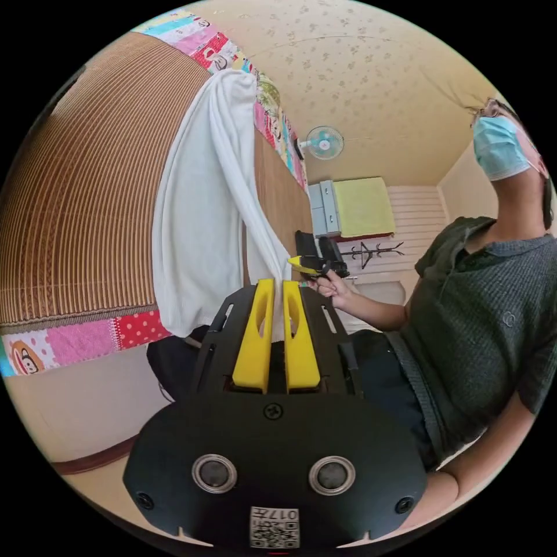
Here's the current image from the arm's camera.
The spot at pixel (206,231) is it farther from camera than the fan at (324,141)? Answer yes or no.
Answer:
no
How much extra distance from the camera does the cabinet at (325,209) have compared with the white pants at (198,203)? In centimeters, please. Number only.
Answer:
190.7
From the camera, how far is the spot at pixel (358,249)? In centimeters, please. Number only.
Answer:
249.2
